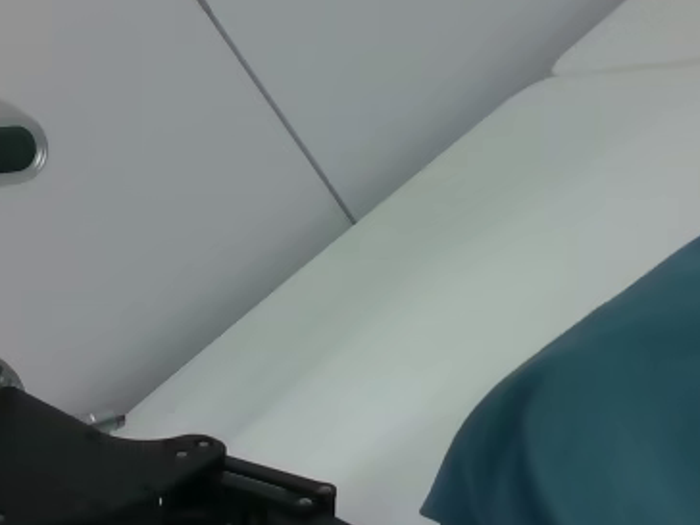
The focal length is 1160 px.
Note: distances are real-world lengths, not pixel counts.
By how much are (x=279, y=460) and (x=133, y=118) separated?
33.1 centimetres

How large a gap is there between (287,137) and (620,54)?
249 millimetres

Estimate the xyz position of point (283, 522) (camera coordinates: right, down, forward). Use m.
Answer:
(-0.020, 0.077, 0.344)

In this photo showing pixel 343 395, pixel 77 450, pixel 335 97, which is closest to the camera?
pixel 77 450

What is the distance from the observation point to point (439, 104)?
926mm

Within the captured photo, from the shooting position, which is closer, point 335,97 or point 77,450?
point 77,450

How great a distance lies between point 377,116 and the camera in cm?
90.9

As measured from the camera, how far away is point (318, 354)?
69.1 cm

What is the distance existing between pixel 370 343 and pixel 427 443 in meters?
0.139

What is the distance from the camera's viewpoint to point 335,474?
552 mm

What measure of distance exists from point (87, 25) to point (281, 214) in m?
0.202

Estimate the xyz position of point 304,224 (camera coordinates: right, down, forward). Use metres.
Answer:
(-0.035, -0.030, 0.905)

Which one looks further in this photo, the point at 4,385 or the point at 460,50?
the point at 460,50

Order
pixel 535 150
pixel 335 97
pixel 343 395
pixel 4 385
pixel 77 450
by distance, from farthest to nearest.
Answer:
pixel 335 97 > pixel 535 150 > pixel 343 395 > pixel 4 385 > pixel 77 450

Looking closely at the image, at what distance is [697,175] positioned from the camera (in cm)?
58.4

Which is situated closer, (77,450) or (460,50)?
(77,450)

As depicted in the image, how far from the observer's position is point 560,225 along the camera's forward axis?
63.3 cm

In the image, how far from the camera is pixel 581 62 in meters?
0.851

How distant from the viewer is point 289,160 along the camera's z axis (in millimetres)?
890

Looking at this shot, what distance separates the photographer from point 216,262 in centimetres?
87.9

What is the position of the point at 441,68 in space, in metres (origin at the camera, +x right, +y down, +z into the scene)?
(0.072, -0.153, 0.921)

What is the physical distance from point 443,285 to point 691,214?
0.156 m

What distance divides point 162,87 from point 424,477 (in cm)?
43.3
